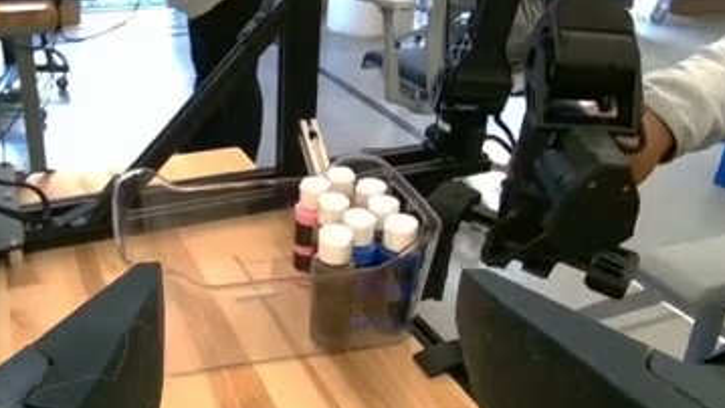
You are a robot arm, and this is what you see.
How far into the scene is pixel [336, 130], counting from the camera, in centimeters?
Around 304.1 cm.
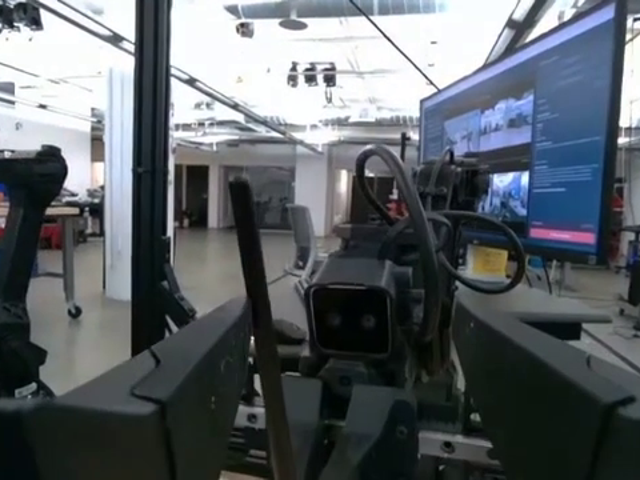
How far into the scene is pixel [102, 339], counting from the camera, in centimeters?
Around 325.9 cm.
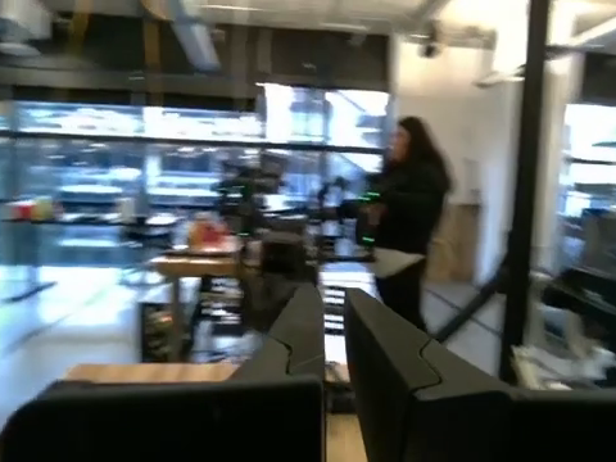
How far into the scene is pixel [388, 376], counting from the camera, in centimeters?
Around 6.8 cm.
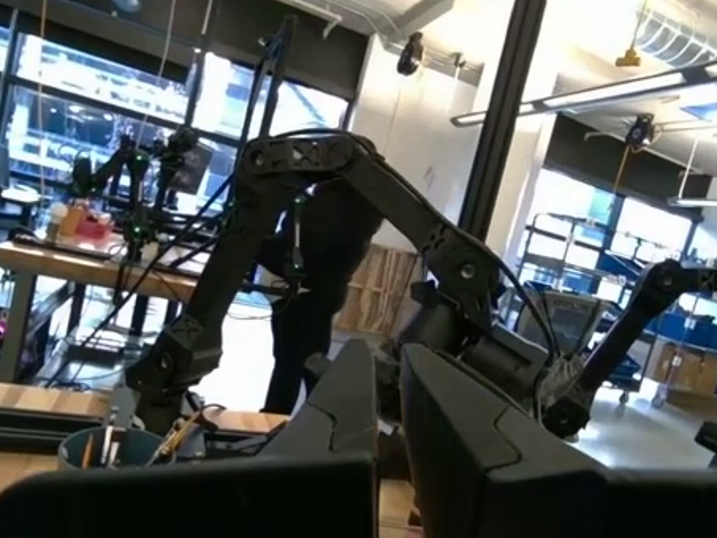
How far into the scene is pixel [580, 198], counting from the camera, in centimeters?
Around 513.7 cm.
